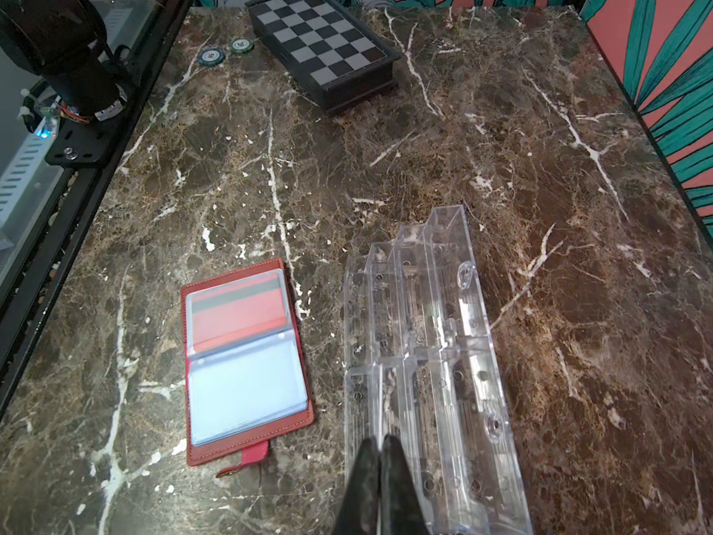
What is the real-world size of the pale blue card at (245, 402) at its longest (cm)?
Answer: 9.8
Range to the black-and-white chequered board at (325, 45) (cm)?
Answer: 44.3
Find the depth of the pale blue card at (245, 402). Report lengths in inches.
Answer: 10.4
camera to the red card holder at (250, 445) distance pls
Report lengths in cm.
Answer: 25.3
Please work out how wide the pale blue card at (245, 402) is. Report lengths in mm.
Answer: 68
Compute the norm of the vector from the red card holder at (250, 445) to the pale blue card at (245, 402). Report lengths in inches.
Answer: 1.3
